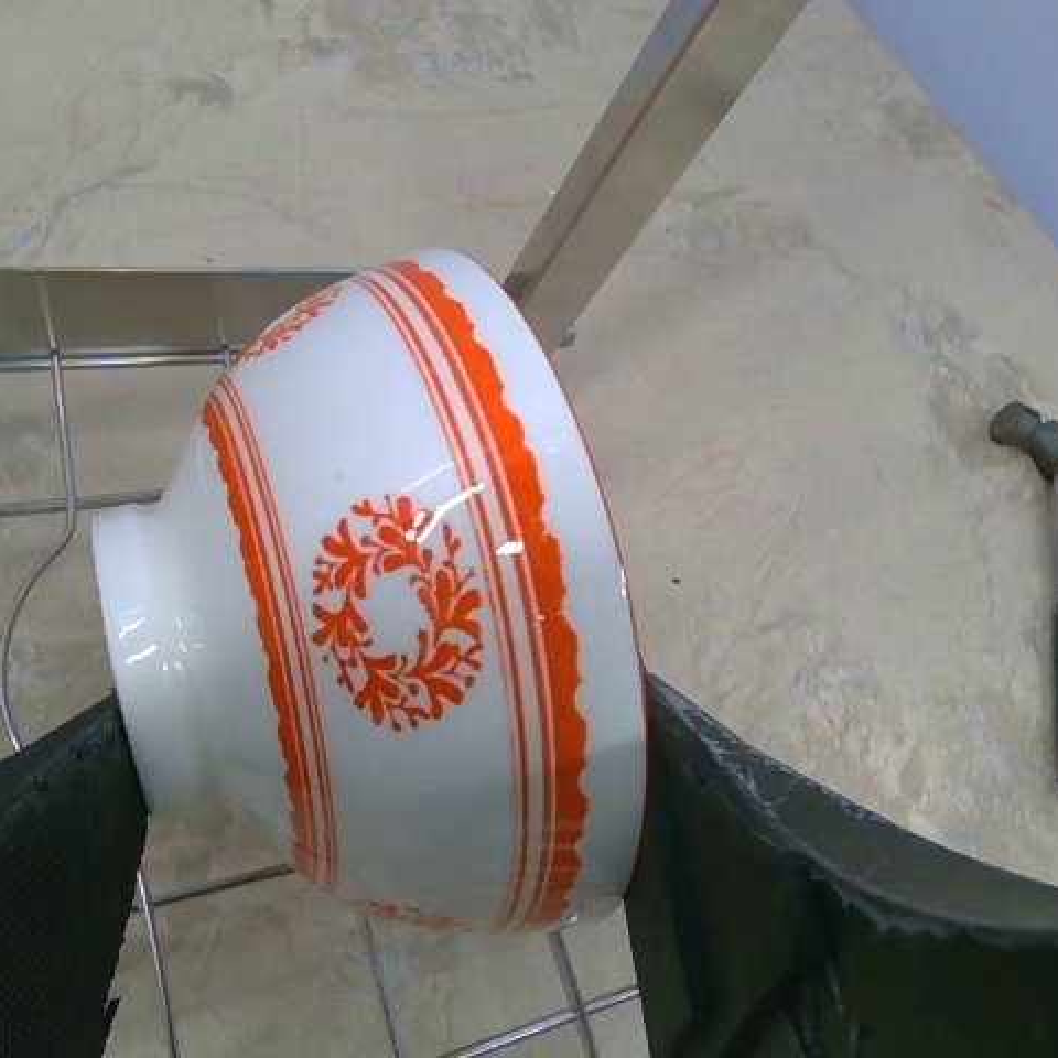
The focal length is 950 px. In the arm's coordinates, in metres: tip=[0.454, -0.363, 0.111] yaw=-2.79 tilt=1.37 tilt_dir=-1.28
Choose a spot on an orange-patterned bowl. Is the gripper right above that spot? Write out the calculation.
Orange-patterned bowl: pixel (369, 607)
Going straight down, the gripper lands at: (401, 697)
Offset right in the picture: about -0.015 m
Offset up in the picture: about -0.005 m, ignoring height (the point only appears above the landing spot because of the viewpoint)
Picture right, in the arm's axes = (cos(yaw), sin(yaw)) = (cos(-2.79), sin(-2.79)) = (-0.939, -0.344)
Picture up, in the arm's axes = (-sin(yaw), cos(yaw)) = (0.344, -0.939)
Move = offset right * picture right + offset up * picture up = -0.015 * (-0.939, -0.344) + (-0.005) * (0.344, -0.939) = (0.012, 0.010) m
New position = tip + move = (0.454, -0.363) + (0.012, 0.010) = (0.466, -0.353) m
Length of the move = sqrt(0.012^2 + 0.010^2) = 0.016 m
Lined up (within 0.02 m)? 0.016 < 0.02, so yes
